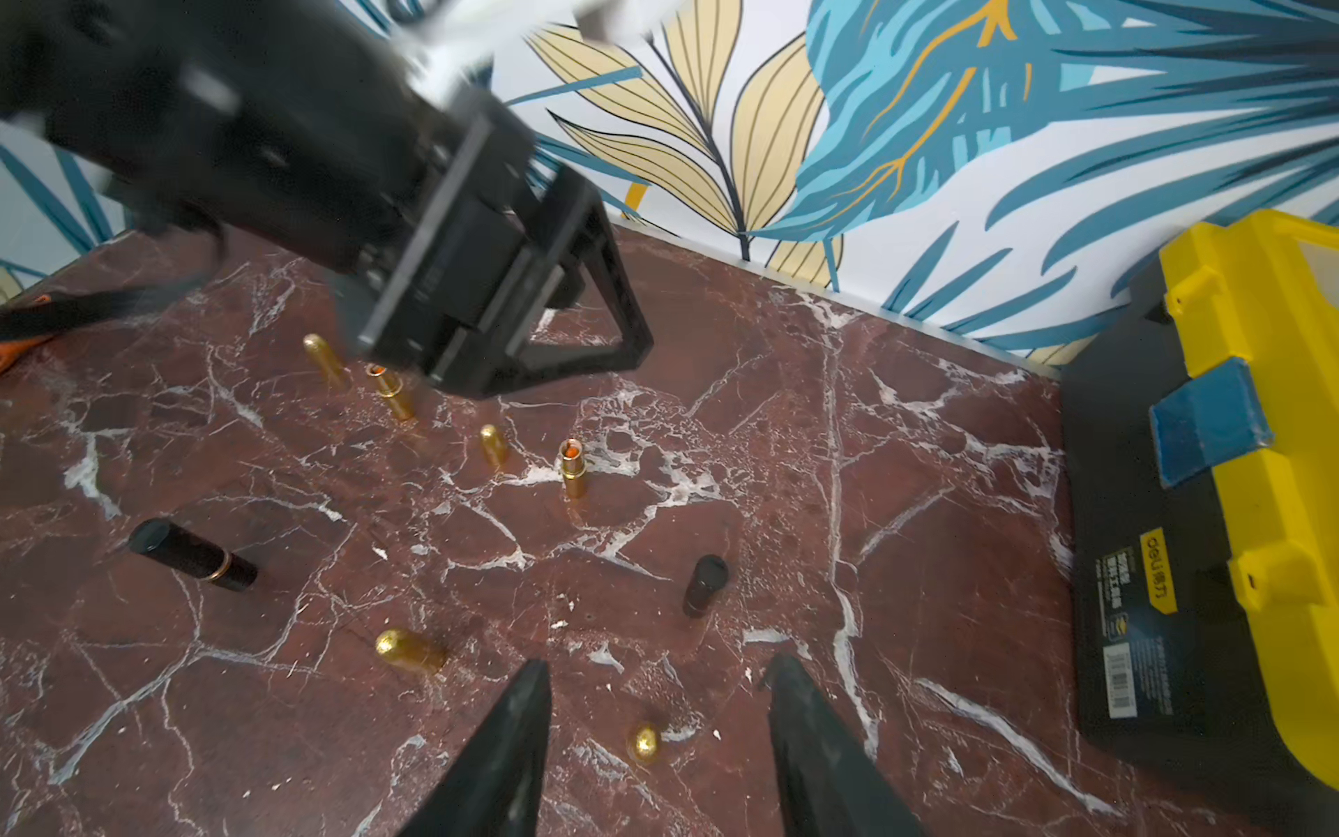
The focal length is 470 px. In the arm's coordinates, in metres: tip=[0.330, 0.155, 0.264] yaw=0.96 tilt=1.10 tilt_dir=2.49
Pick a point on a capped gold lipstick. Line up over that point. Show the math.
Capped gold lipstick: at (646, 741)
Going straight down, the gripper lands at: (626, 750)
Offset right in the picture ~ 0.008 m
Offset up in the picture ~ 0.001 m
Picture right, in the arm's axes = (cos(yaw), sin(yaw)) = (cos(0.96), sin(0.96)) = (0.574, 0.819)
Picture up, in the arm's axes = (-sin(yaw), cos(yaw)) = (-0.819, 0.574)
Move = offset right * picture right + offset up * picture up = 0.008 * (0.574, 0.819) + 0.001 * (-0.819, 0.574) = (0.004, 0.007) m
Target = tip + move = (0.330, 0.155) + (0.004, 0.007) = (0.334, 0.162) m
Length of the move = sqrt(0.004**2 + 0.007**2) = 0.008 m
Lined up before moving (within 0.02 m)? 0.008 < 0.02, so yes
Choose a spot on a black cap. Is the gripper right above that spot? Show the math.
Black cap: at (706, 587)
Going straight down, the gripper lands at: (626, 750)
Offset right in the picture ~ 0.041 m
Offset up in the picture ~ 0.072 m
Picture right, in the arm's axes = (cos(yaw), sin(yaw)) = (cos(0.96), sin(0.96)) = (0.574, 0.819)
Picture up, in the arm's axes = (-sin(yaw), cos(yaw)) = (-0.819, 0.574)
Move = offset right * picture right + offset up * picture up = 0.041 * (0.574, 0.819) + 0.072 * (-0.819, 0.574) = (-0.035, 0.075) m
Target = tip + move = (0.330, 0.155) + (-0.035, 0.075) = (0.295, 0.230) m
Length of the move = sqrt((-0.035)**2 + 0.075**2) = 0.083 m
Lined up (within 0.02 m)? 0.083 >= 0.02, so no
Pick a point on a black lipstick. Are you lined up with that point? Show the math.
Black lipstick: at (193, 556)
Going straight down, the gripper lands at: (626, 750)
Offset right in the picture ~ -0.269 m
Offset up in the picture ~ 0.086 m
Picture right, in the arm's axes = (cos(yaw), sin(yaw)) = (cos(0.96), sin(0.96)) = (0.574, 0.819)
Picture up, in the arm's axes = (-sin(yaw), cos(yaw)) = (-0.819, 0.574)
Move = offset right * picture right + offset up * picture up = -0.269 * (0.574, 0.819) + 0.086 * (-0.819, 0.574) = (-0.225, -0.171) m
Target = tip + move = (0.330, 0.155) + (-0.225, -0.171) = (0.105, -0.016) m
Length of the move = sqrt((-0.225)**2 + (-0.171)**2) = 0.283 m
Lined up (within 0.02 m)? 0.283 >= 0.02, so no
